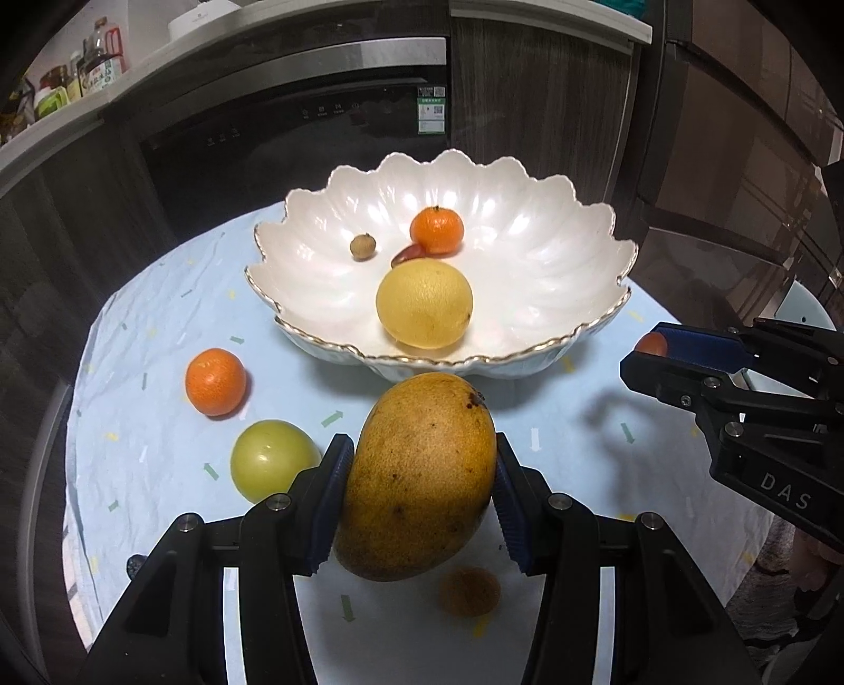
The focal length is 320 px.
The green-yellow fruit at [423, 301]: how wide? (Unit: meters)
0.057 meters
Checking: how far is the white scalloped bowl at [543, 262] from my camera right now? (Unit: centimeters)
26.2 centimeters
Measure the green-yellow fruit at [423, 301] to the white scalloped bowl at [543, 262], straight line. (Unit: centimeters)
14.8 centimeters
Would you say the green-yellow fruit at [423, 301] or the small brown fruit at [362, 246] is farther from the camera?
The small brown fruit
